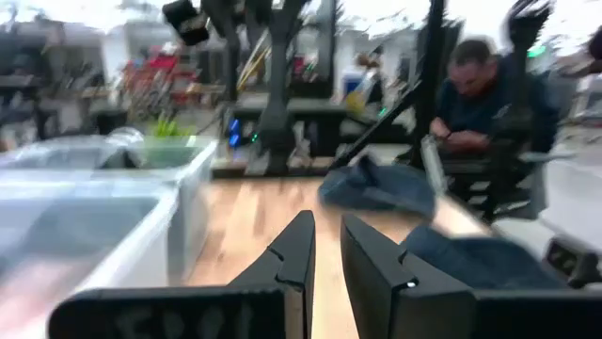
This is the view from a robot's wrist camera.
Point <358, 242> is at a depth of 8.2 cm.
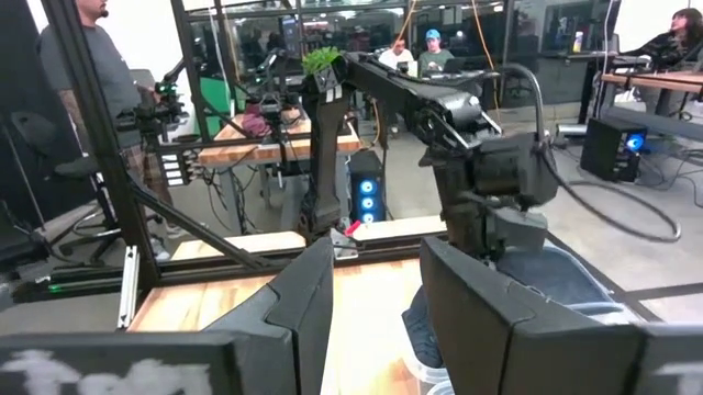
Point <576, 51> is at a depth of 403.2 cm.
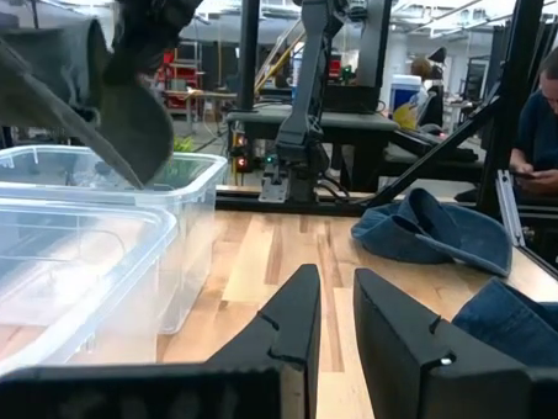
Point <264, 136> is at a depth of 93.4 cm.
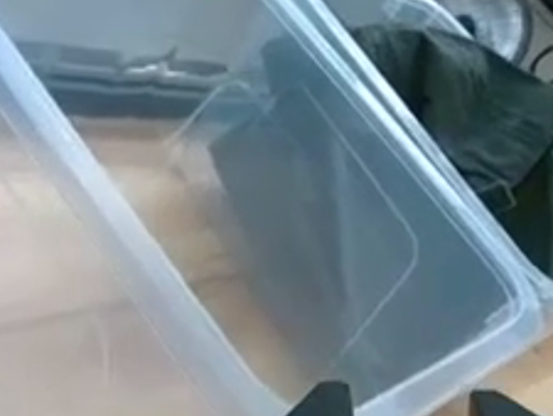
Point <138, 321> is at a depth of 24.1 cm.
